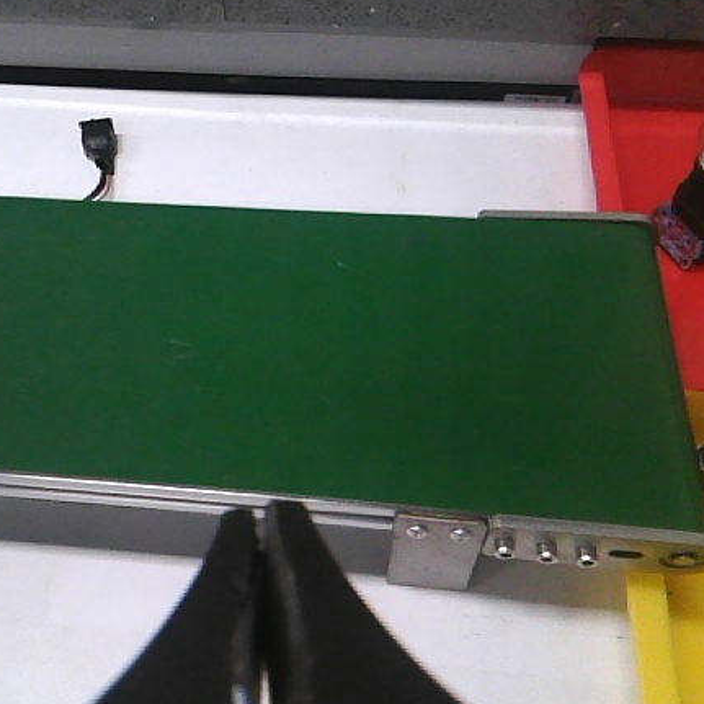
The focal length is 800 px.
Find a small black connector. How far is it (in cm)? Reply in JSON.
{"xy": [95, 131], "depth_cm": 51.4}
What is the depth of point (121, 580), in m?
0.358
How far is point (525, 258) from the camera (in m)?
0.357
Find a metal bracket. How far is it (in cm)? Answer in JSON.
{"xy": [436, 548], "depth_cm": 30.9}
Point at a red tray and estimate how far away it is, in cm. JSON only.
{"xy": [650, 97], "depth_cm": 50.1}
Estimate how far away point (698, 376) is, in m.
0.392
